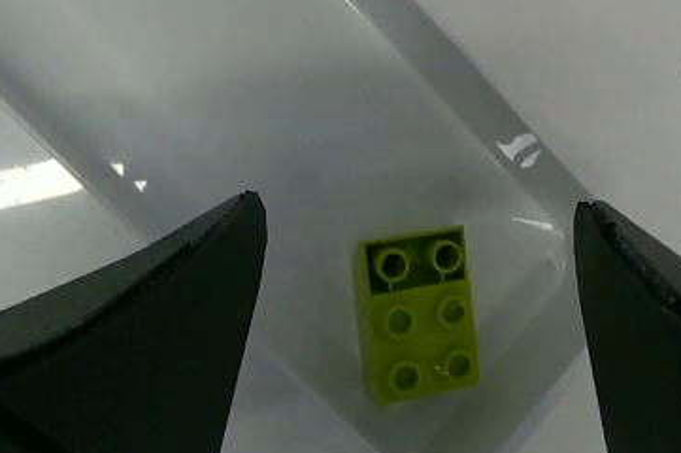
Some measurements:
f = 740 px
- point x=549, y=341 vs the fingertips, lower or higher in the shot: lower
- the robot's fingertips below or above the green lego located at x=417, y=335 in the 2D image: above
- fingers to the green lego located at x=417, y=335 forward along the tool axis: 0.7 cm
